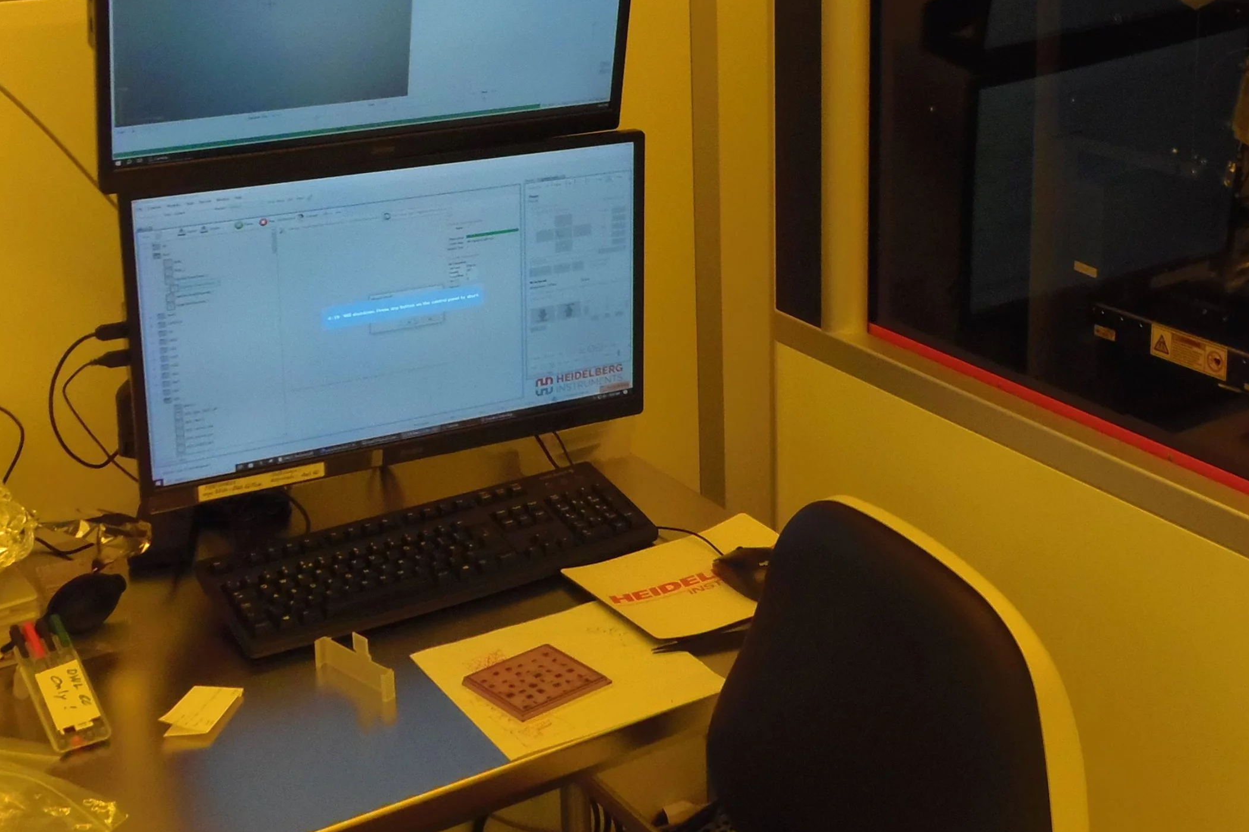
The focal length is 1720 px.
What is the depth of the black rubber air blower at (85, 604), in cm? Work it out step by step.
Opposite edges: (120, 573), (69, 634)
Real span ~ 7.9 cm
Span in pixels = sqrt((120 - 69)**2 + (634 - 573)**2) = 80 px
Distance = focal length * real span / span in pixels = 1720 * 7.9 / 80 = 169.8 cm
